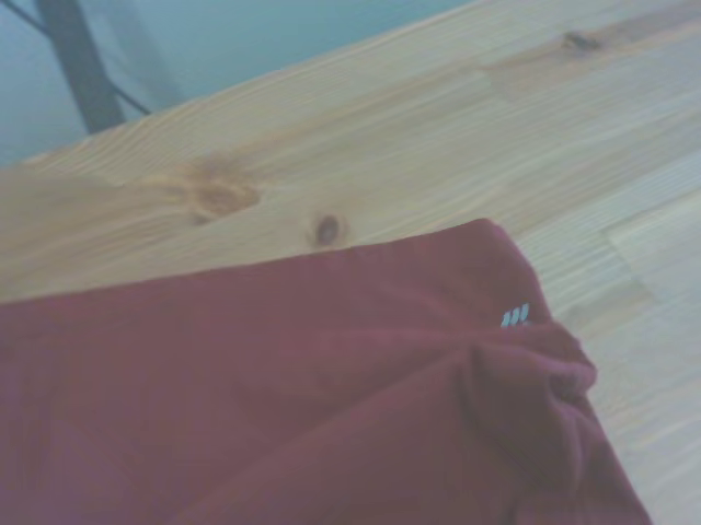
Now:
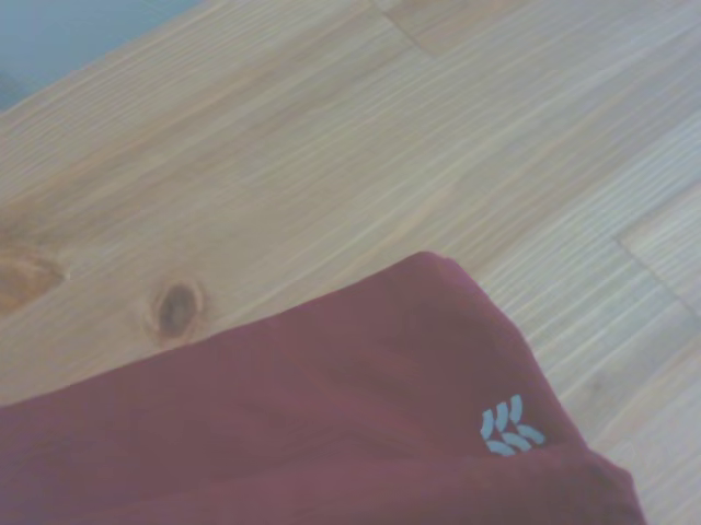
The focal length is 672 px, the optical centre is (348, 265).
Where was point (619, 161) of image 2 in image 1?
[614, 186]
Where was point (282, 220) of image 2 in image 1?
[397, 187]
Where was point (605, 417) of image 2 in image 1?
[575, 327]
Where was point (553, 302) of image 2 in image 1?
[557, 261]
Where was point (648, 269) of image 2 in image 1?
[618, 252]
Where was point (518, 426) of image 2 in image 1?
[524, 322]
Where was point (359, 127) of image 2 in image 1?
[453, 139]
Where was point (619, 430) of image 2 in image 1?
[581, 335]
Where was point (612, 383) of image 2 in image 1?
[583, 310]
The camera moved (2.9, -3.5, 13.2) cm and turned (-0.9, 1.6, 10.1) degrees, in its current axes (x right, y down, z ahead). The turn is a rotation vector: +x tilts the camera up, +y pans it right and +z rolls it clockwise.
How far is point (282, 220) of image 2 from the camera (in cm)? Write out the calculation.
Same point in image 1: (397, 187)
Lens distortion: small
Corrected for the turn = (397, 187) rotated by (0.9, -1.6, -10.1) degrees = (363, 171)
Disparity in x = 363 − 282 = 81 px
Pixels from centre = 363 − 348 = 15 px
Depth = (focal length × move right − pixels from centre × move ahead) ÷ disparity = (672 × 2.9 − 15 × 13.2) ÷ 81 = (1948.8 − 198) ÷ 81 = 1750.8 ÷ 81 = 21.6 cm
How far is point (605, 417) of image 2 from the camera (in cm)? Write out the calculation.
Same point in image 1: (575, 327)
Lens distortion: small
Corrected for the turn = (575, 327) rotated by (0.9, -1.6, -10.1) degrees = (561, 277)
Disparity in y = 277 − 417 = -140 px
Pixels from centre = 277 − 265 = 12 px
Depth = (focal length × move down − pixels from centre × move ahead) ÷ disparity = (672 × (-3.5) − 12 × 13.2) ÷ (-140) = (-2352 − 158.4) ÷ (-140) = -2510.4 ÷ (-140) = 17.9 cm
